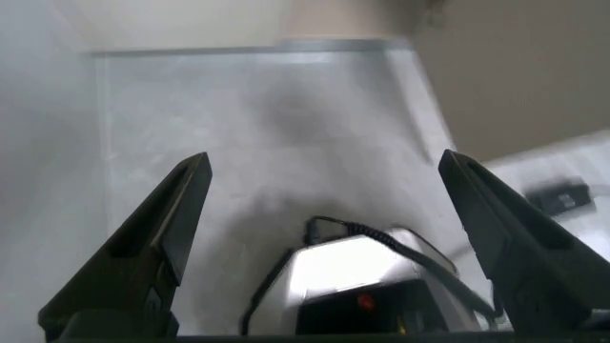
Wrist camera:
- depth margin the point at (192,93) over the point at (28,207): 35 cm.
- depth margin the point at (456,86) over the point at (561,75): 21 cm.
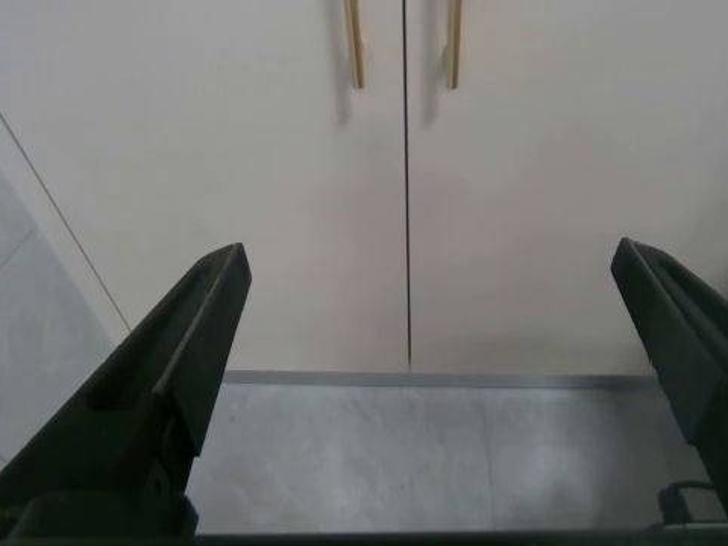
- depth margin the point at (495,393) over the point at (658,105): 37 cm.
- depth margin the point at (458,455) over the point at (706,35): 34 cm.
